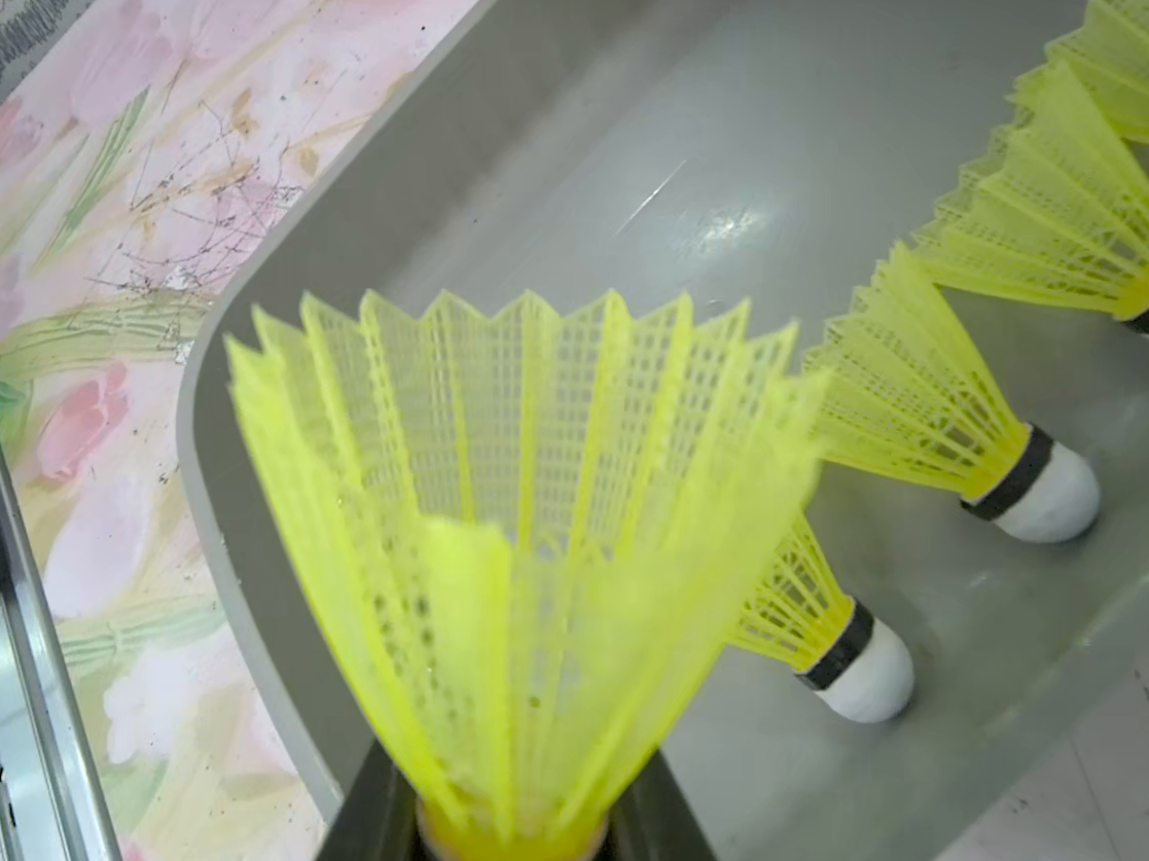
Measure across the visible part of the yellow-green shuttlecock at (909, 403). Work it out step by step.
True size ≈ 7.3 cm
Opposite edges: (838, 317), (1021, 538)
Apparent size = √((1021 - 838)² + (538 - 317)²) = 287 px
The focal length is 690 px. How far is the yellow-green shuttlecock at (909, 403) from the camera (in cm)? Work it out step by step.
Depth = focal length × true size / apparent size = 690 × 7.3 / 287 = 17.6 cm
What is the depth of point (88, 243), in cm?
42.5
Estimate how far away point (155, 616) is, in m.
0.31
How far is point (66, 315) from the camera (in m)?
0.41
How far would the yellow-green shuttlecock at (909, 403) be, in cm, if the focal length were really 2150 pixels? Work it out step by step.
Depth = focal length × true size / apparent size = 2150 × 7.3 / 287 = 54.7 cm
